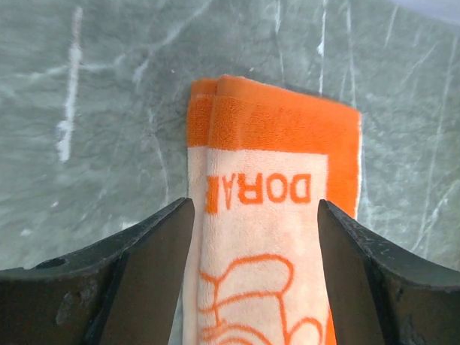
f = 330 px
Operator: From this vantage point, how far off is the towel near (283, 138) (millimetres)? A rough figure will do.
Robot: approximately 286 mm
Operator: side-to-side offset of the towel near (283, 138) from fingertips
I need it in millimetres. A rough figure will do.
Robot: right by 19 mm
